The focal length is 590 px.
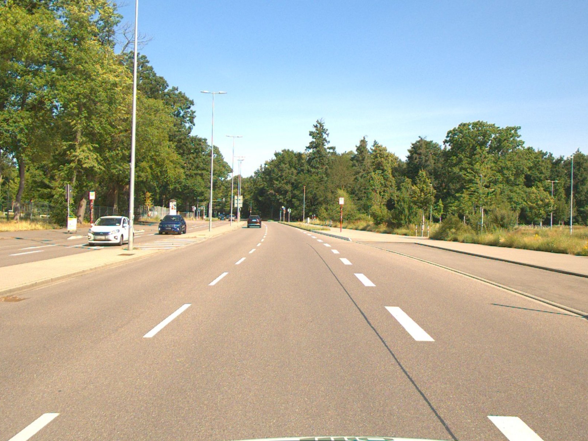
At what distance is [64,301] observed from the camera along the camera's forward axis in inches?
418

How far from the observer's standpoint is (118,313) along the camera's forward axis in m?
9.38

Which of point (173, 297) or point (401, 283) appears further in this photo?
point (401, 283)

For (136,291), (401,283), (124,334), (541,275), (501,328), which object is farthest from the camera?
(541,275)

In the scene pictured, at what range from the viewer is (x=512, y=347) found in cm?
703

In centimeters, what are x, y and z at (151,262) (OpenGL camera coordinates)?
(-461, -130, -1938)

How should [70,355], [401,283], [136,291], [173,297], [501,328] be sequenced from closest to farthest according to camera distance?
[70,355], [501,328], [173,297], [136,291], [401,283]

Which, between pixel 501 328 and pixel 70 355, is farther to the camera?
pixel 501 328

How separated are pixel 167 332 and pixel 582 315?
21.3 ft

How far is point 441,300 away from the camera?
11.0 metres

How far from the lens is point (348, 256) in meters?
22.3

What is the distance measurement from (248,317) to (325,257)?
41.0 ft

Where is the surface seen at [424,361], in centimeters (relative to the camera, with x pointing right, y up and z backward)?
(139, -143, -625)

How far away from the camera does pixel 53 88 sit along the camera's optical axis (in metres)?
40.9

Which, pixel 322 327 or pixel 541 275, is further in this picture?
pixel 541 275

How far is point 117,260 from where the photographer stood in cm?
1887

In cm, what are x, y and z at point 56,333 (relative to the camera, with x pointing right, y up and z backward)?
(-305, -139, -775)

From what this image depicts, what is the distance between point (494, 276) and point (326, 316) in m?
7.87

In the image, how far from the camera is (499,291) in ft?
40.9

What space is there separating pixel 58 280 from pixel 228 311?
256 inches

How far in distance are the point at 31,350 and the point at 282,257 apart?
14931 mm

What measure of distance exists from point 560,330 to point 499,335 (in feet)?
3.38

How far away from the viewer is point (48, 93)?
4066 centimetres
